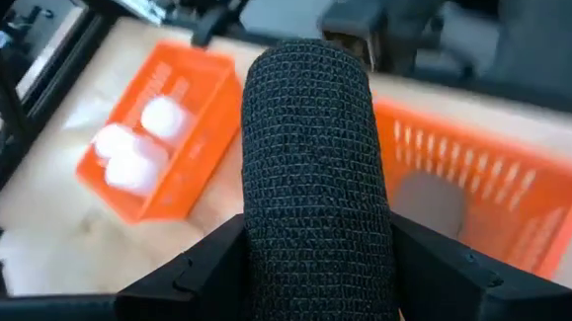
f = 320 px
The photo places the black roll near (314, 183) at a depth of 0.084 m.
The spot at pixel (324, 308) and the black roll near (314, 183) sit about 0.031 m from each other.
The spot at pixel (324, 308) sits 0.076 m from the camera.
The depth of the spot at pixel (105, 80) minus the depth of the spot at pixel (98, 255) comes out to 0.128 m.
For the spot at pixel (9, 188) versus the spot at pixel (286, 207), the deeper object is the spot at pixel (9, 188).
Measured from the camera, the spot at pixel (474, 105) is 0.225 m away.
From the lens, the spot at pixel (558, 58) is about 0.217 m away.
